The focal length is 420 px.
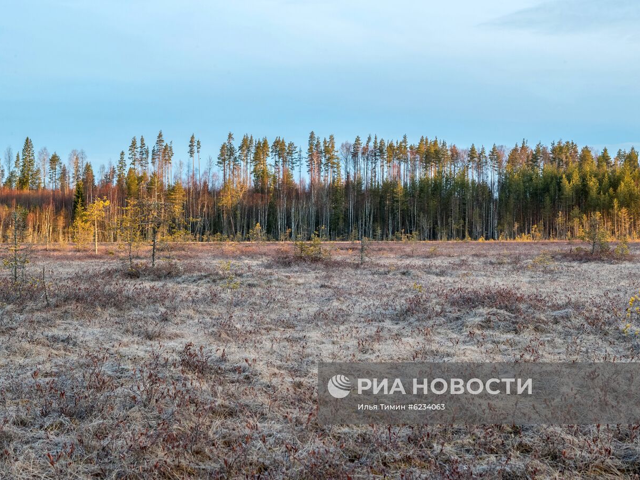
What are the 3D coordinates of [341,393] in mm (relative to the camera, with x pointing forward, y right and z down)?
(5455, 275, 1978)

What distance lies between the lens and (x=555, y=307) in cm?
1018

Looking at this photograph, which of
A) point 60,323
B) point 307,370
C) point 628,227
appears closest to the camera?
point 307,370

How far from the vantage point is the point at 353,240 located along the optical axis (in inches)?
2214

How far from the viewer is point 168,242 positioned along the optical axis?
71.0 feet

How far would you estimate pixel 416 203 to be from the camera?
68769 millimetres

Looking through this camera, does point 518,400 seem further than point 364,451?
Yes

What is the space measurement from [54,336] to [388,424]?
6491mm

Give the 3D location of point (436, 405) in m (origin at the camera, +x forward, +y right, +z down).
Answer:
(5.12, 1.40, 2.00)

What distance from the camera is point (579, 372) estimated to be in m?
6.09

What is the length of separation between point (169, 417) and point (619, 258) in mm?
27319

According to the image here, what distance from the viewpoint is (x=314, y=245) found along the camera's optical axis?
77.4 ft

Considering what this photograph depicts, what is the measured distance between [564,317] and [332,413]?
22.1 feet

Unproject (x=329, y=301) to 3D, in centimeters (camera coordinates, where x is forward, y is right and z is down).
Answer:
(1209, 26, 176)

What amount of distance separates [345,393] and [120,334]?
5097mm

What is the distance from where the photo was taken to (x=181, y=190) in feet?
200

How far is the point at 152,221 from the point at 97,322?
10249mm

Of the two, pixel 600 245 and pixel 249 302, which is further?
pixel 600 245

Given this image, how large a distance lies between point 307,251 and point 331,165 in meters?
54.3

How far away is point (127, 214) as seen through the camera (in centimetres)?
1930

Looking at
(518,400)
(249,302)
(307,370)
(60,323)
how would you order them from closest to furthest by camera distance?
(518,400) < (307,370) < (60,323) < (249,302)

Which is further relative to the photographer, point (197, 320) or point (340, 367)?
point (197, 320)

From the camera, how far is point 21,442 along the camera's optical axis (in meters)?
4.16
